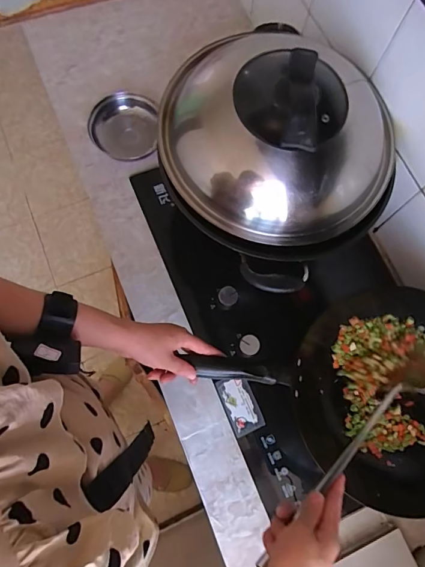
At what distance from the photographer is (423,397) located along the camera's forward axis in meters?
0.63

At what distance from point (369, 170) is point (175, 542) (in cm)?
123.6

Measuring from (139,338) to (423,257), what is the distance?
0.61 m

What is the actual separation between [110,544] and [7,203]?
1.41 metres

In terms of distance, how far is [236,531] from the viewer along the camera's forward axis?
0.63 meters

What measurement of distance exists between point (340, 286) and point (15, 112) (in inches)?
56.47

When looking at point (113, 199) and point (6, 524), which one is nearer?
point (6, 524)

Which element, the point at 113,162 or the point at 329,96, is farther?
the point at 113,162

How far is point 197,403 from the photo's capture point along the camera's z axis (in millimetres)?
683

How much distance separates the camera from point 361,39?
2.503ft

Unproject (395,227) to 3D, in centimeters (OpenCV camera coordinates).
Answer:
(36.9, -11.2, 77.2)

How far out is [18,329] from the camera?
0.41 meters

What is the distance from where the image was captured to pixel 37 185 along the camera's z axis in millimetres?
1571

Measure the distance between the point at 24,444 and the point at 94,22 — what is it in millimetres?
902

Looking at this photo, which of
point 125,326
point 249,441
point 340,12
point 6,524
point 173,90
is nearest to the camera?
point 6,524

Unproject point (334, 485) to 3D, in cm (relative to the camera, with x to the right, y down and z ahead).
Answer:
(14.5, 24.0, 45.4)

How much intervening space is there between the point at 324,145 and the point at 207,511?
601mm

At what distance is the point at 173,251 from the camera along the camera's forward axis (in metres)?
0.86

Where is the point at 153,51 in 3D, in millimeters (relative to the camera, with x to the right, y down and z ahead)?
(-129, -507, 835)

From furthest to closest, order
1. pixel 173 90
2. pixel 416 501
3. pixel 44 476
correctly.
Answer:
1. pixel 173 90
2. pixel 416 501
3. pixel 44 476

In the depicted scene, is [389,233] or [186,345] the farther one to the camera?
[389,233]

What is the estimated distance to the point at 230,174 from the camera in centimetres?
59.2

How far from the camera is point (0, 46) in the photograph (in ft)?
4.48
